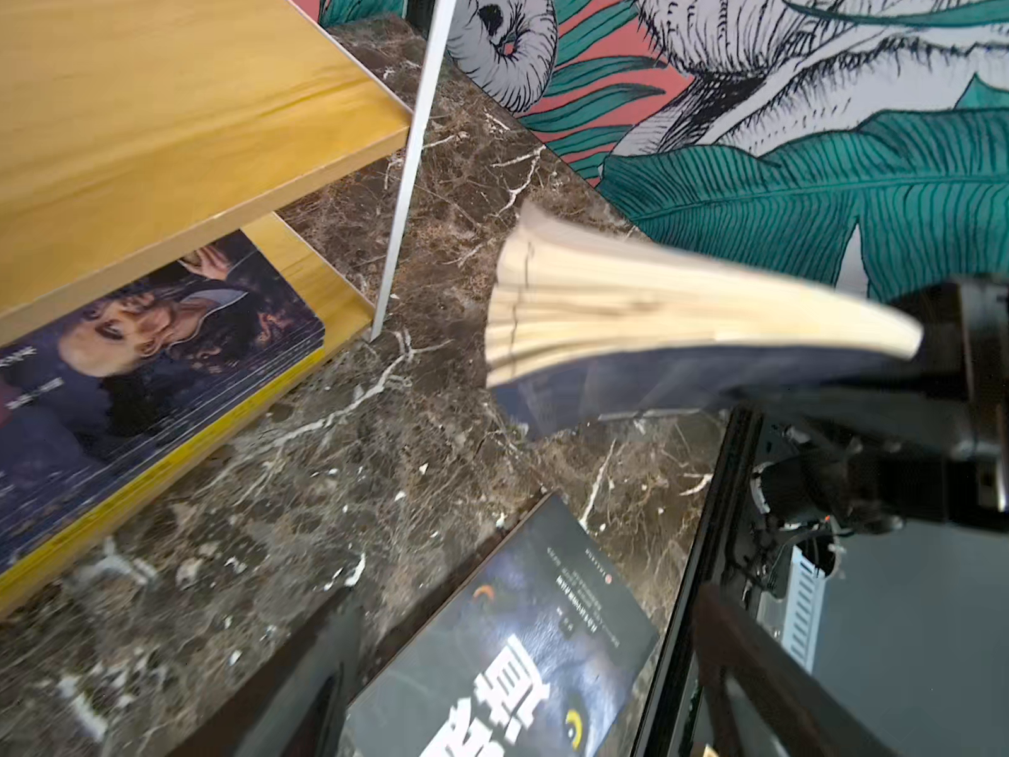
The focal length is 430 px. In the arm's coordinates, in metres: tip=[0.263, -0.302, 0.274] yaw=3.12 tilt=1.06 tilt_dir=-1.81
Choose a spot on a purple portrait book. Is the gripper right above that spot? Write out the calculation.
Purple portrait book: at (115, 393)
Spot straight below the gripper: (387, 636)
Gap right in the picture ≈ -0.171 m
Gap up in the picture ≈ 0.107 m
Picture right, in the arm's axes = (cos(yaw), sin(yaw)) = (cos(3.12), sin(3.12)) = (-1.000, 0.022)
Picture up, in the arm's axes = (-sin(yaw), cos(yaw)) = (-0.022, -1.000)
Move = gap right × picture right + gap up × picture up = -0.171 × (-1.000, 0.022) + 0.107 × (-0.022, -1.000) = (0.169, -0.111) m
Target = tip + move = (0.263, -0.302) + (0.169, -0.111) = (0.432, -0.413) m
Length of the move = √(0.169² + (-0.111)²) = 0.202 m
Lined up (within 0.02 m)? 0.202 ≥ 0.02, so no
